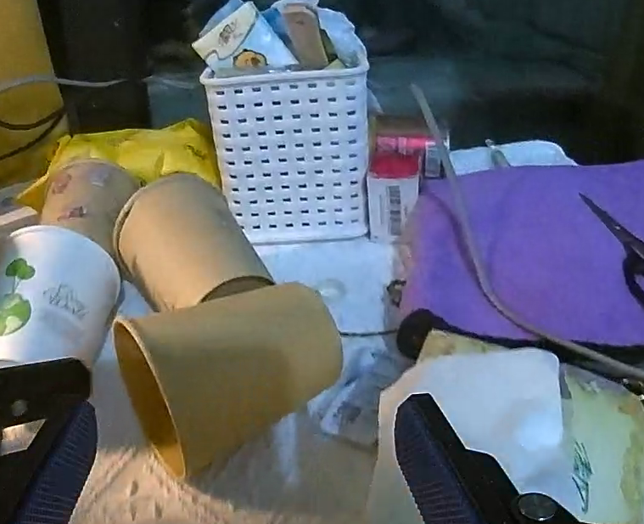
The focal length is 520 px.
So is the spot at (351, 521) further from the camera than 9 centimetres, would you say? Reply YES or NO.
Answer: YES.
Please tell me the depth of the spot located at (494, 402) as seen from the camera. Reply in plain English.
Answer: Relative to the camera, the spot located at (494, 402) sits at a depth of 16.0 centimetres.
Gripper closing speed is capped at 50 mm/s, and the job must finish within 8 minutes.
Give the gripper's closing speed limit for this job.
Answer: 50 mm/s
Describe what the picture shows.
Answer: A cluttered surface holds several paper cups, some lying on their sides, along with a filled white basket, a purple cloth, a cable and dark scissors, with two black gripper jaws in the foreground.
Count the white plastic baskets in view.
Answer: One
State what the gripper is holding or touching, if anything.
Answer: The gripper's jaws are open and don't appear to be holding anything.
